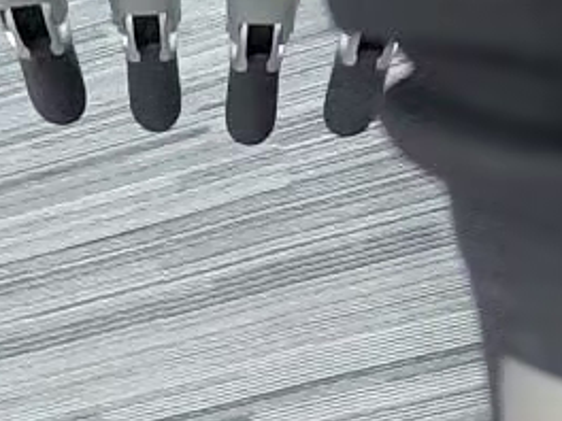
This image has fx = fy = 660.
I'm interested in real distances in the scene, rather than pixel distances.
Between the spot at pixel <188, 3> and the spot at pixel <130, 18>, how far is it? Tell me briefly.
Answer:
Straight line: 26.6 in.
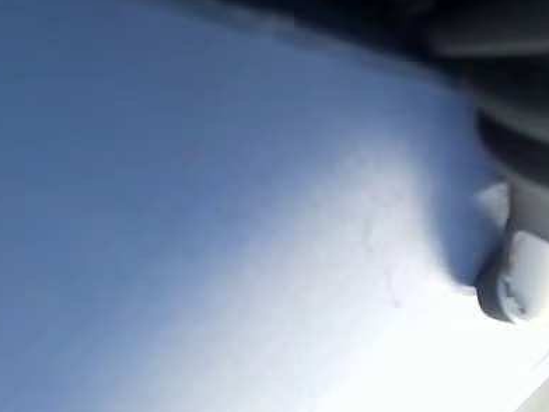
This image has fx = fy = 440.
Between the spot at pixel <527, 321> and the spot at pixel <496, 303>, how far is it? Tell me briefly.
Answer:
Straight line: 0.3 in.
